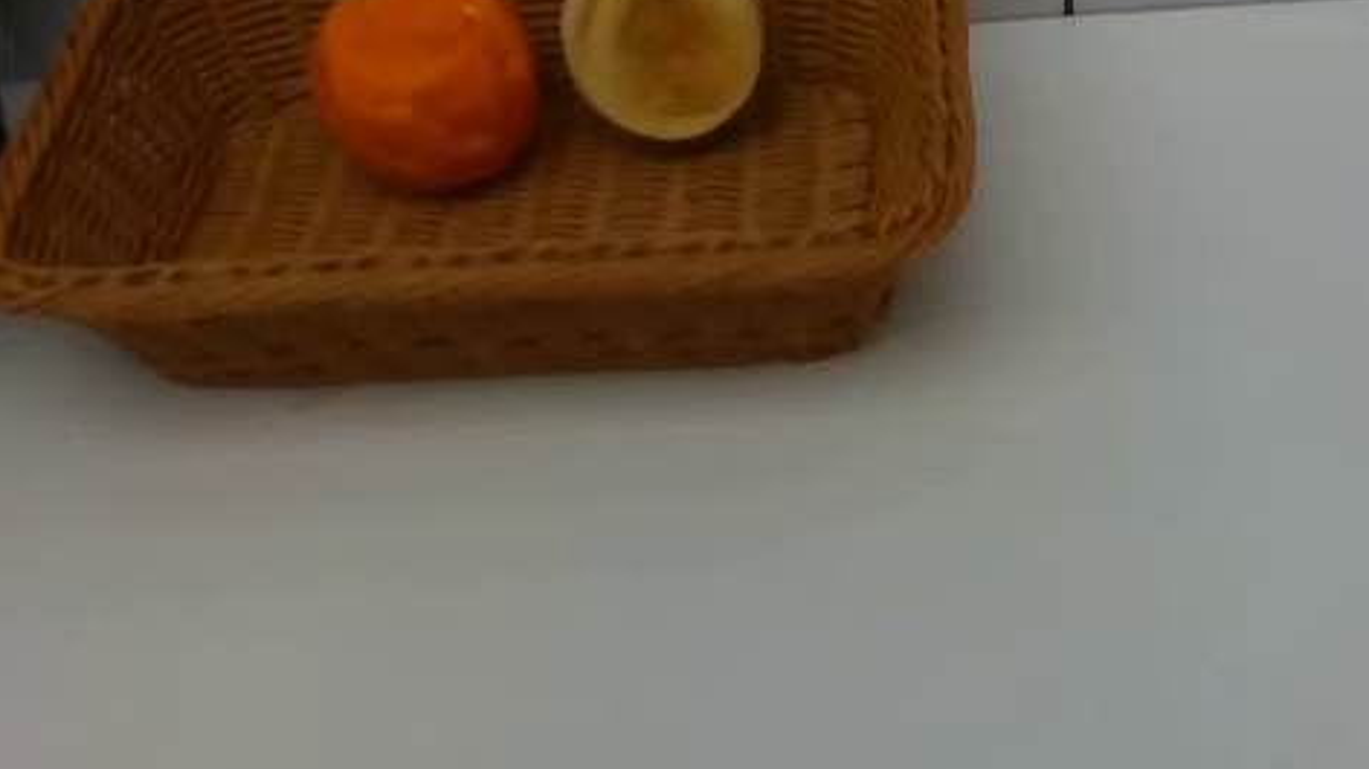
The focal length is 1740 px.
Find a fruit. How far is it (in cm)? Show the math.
Position in the image: (662, 33)
Edge pixels: (564, 34), (764, 34)
Size in pixels = 764 - 564 = 200 px
Physical size ≈ 6.4 cm
Depth = focal length · physical size / size in pixels = 1740 · 6.4 / 200 = 55.7 cm
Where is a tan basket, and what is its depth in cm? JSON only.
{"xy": [471, 332], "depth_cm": 51.1}
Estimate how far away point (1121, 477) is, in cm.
49.6
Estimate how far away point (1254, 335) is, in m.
0.534
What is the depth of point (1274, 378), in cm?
52.0
